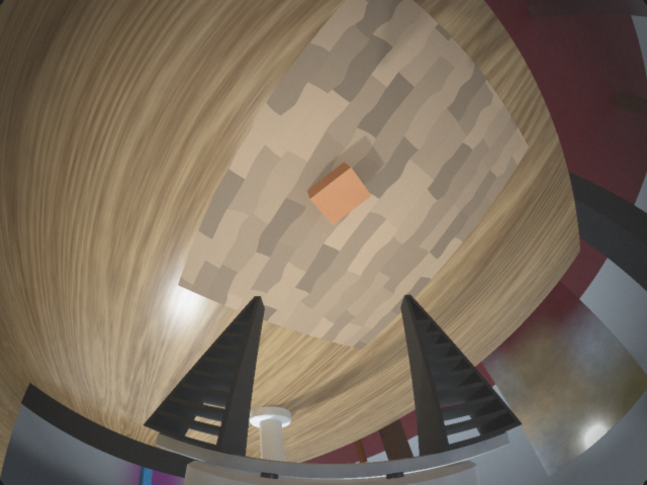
The distance separating the block located at 339,193 from the fingertips is 11.0 cm.
The distance separating the point at 361,108 from the fingertips is 16.5 cm.
The distance separating the point at 390,96 from the fingertips is 18.3 cm.
The distance separating the point at 270,407 from the fingertips is 44.2 cm.
